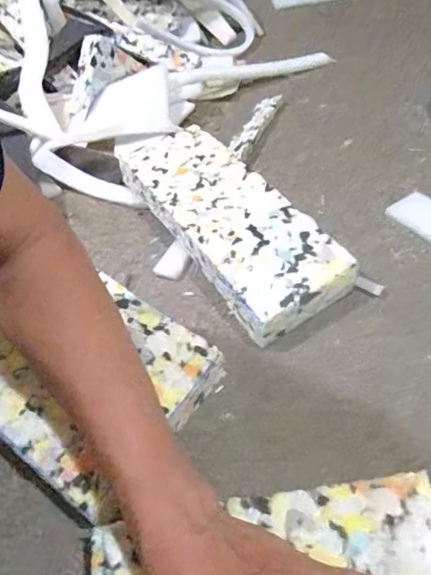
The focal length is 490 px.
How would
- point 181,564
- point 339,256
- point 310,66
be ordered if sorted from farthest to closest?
point 310,66, point 339,256, point 181,564

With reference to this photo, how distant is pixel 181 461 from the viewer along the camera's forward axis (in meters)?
0.31

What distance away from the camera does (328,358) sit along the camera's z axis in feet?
1.50

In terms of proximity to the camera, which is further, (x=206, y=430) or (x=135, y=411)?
(x=206, y=430)

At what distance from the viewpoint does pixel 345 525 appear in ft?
1.08

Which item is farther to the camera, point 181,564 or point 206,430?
point 206,430

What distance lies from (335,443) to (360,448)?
19 mm

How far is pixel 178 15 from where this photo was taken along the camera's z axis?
862 millimetres

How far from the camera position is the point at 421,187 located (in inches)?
22.88

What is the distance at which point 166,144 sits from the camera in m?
0.62

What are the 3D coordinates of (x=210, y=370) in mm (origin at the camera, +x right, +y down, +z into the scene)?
(-5, 69, 417)

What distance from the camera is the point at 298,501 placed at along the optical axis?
34.0cm

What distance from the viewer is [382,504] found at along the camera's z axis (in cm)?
33.3

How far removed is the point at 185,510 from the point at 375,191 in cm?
44.1

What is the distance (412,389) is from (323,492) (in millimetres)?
138

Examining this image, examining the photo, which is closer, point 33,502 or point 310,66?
point 33,502

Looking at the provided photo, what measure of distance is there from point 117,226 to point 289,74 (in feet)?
1.39

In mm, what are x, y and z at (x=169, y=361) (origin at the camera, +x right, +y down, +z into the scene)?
(-39, 62, 418)

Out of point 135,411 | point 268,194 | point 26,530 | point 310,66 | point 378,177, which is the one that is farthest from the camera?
point 310,66

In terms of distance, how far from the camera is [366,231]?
0.55 m

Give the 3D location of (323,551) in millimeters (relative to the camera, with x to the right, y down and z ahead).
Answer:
(68, 166, 320)

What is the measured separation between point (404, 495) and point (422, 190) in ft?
1.21

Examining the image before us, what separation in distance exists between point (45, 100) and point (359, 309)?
549 millimetres
